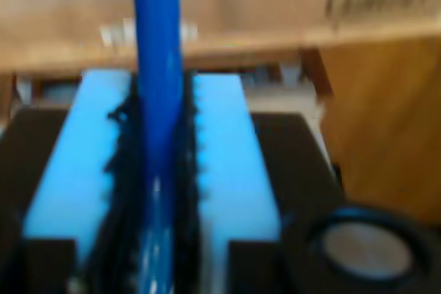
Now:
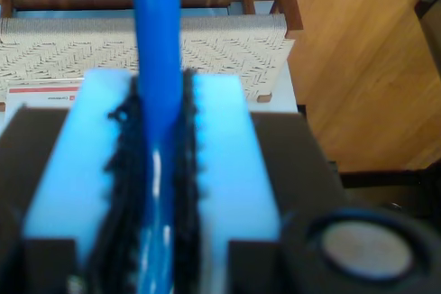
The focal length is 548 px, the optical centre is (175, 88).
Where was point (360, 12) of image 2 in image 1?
[389, 71]
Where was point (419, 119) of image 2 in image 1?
out of view
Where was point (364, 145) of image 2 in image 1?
[405, 204]
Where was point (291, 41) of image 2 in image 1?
[322, 106]
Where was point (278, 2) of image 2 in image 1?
[305, 68]
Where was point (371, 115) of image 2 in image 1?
[409, 174]
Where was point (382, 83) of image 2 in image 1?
[418, 140]
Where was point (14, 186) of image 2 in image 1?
on the gripper
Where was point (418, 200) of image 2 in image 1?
out of view
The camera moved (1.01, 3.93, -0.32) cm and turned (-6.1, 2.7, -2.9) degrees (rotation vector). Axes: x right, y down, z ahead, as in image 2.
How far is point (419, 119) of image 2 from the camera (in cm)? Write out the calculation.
Match in image 1: out of view, so can't triangulate
Depth by eye ≈ 278.2 cm
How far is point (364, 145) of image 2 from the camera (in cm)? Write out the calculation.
Match in image 1: (405, 204)
Lens distortion: small
With the camera's turn undone = (405, 204) rotated by (6.1, -2.7, 2.9) degrees = (367, 153)
Parallax in y = 153 - 145 = 8 px, too small to triangulate
Depth by eye ≈ 301.8 cm
